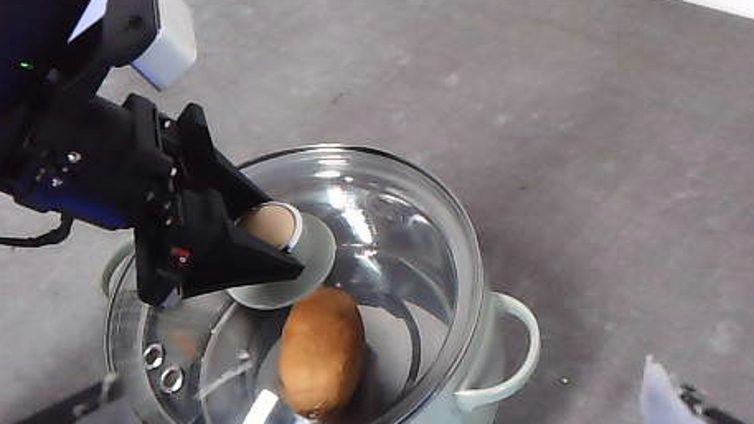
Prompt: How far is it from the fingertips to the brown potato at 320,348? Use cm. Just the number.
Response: 34.2

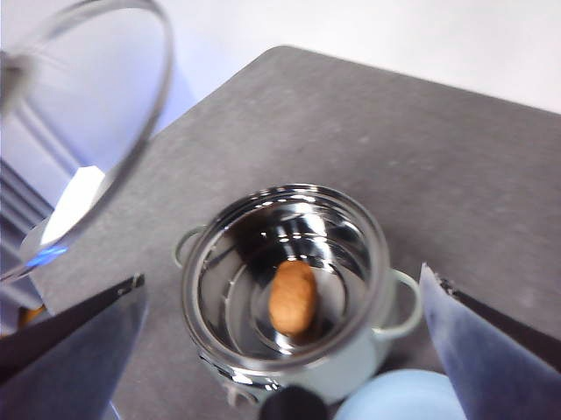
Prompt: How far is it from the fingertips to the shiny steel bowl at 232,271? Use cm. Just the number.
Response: 41.3

